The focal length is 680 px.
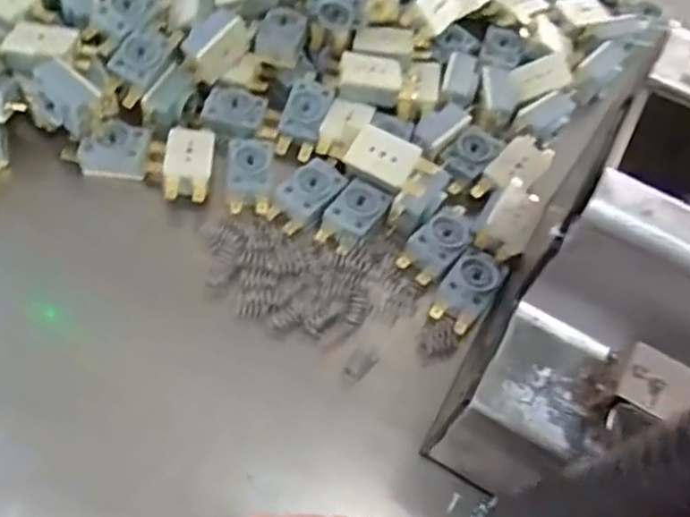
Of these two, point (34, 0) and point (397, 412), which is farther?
point (34, 0)

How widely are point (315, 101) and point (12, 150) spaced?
0.611 feet

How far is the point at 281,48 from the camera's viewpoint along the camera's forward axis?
425mm

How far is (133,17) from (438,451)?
12.23 inches

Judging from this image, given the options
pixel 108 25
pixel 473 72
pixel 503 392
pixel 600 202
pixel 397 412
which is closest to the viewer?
pixel 600 202

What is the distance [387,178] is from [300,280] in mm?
78

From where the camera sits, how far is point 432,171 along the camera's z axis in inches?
15.50

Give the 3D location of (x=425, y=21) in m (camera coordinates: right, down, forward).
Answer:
(0.052, -0.154, 0.443)

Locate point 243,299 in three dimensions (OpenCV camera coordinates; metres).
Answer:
(-0.054, 0.022, 0.356)

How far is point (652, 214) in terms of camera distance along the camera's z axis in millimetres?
242

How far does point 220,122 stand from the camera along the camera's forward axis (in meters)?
0.415

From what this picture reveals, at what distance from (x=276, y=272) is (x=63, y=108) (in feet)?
0.506

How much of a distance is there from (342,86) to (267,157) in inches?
2.77

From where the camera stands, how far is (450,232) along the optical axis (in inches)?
15.19

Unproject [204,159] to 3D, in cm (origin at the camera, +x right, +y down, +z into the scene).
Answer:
(-8.2, -5.8, 39.1)

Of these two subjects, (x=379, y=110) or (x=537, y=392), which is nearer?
(x=537, y=392)

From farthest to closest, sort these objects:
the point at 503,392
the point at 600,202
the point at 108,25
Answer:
the point at 108,25, the point at 503,392, the point at 600,202

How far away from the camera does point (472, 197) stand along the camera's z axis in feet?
1.364

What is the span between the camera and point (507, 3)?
1.652 ft

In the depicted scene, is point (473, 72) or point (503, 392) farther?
point (473, 72)

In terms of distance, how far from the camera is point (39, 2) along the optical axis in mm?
415

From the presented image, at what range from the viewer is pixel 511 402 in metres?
0.268

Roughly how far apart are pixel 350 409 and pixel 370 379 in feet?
0.067
